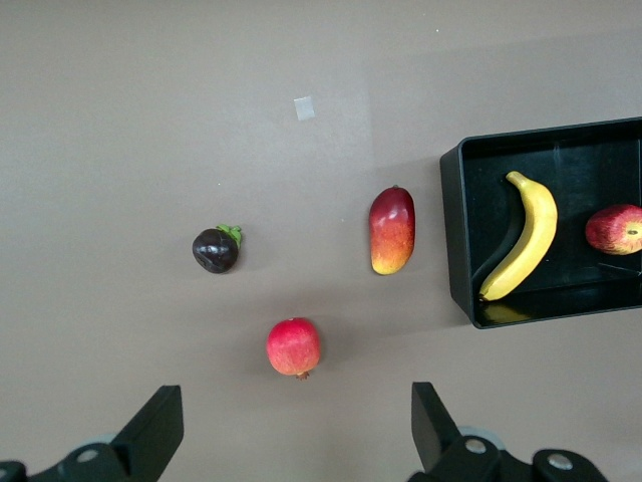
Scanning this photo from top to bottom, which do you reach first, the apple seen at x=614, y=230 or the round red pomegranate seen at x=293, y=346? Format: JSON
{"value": "the apple"}
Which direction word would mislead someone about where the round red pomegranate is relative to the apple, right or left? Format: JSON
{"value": "right"}
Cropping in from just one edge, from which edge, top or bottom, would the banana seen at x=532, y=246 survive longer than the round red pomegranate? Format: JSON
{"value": "bottom"}
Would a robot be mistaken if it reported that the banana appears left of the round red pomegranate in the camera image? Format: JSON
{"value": "yes"}
